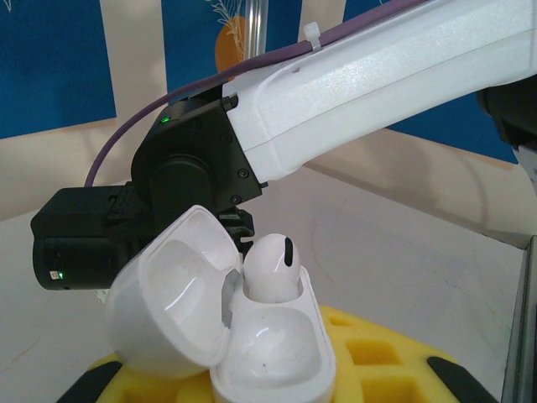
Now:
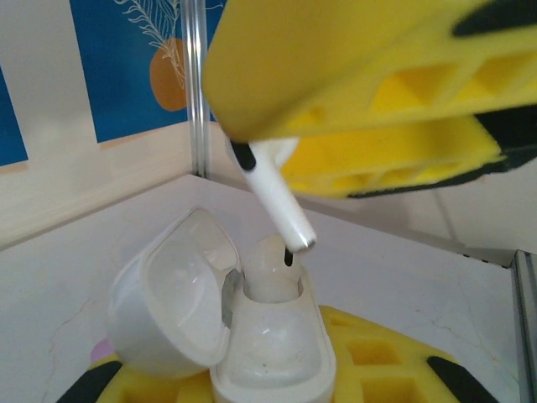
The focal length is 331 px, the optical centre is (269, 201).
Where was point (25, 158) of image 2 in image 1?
[114, 115]
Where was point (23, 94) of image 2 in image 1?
[118, 61]
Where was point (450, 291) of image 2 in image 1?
[466, 261]
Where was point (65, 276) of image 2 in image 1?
hidden
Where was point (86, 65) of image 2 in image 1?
[166, 38]
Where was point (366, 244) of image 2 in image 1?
[395, 217]
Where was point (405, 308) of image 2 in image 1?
[424, 269]
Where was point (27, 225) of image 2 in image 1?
[110, 172]
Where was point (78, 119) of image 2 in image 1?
[155, 85]
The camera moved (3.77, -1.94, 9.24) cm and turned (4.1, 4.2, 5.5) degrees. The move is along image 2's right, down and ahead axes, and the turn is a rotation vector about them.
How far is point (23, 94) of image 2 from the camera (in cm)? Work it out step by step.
Match in image 1: (118, 61)
Lens distortion: small
With the camera's turn undone = (118, 61) rotated by (-4.1, -4.2, -5.5) degrees = (80, 100)
Parallax in x = 80 − 23 = 57 px
Pixels from centre = 80 − 269 = -189 px
Depth = (focal length × move right − pixels from centre × move ahead) ÷ parallax = (331 × 3.77 − (-189) × 9.24) ÷ 57 = (1247.87 − (-1746.36)) ÷ 57 = 2994.23 ÷ 57 = 52.5 cm
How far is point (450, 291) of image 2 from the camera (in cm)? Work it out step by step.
Match in image 1: (466, 261)
Lens distortion: small
With the camera's turn undone = (466, 261) rotated by (-4.1, -4.2, -5.5) degrees = (443, 265)
Parallax in y = 265 − 291 = -26 px
Pixels from centre = 265 − 201 = 64 px
Depth = (focal length × move down − pixels from centre × move ahead) ÷ parallax = (331 × (-1.94) − 64 × 9.24) ÷ (-26) = (-642.14 − 591.36) ÷ (-26) = -1233.5 ÷ (-26) = 47.4 cm
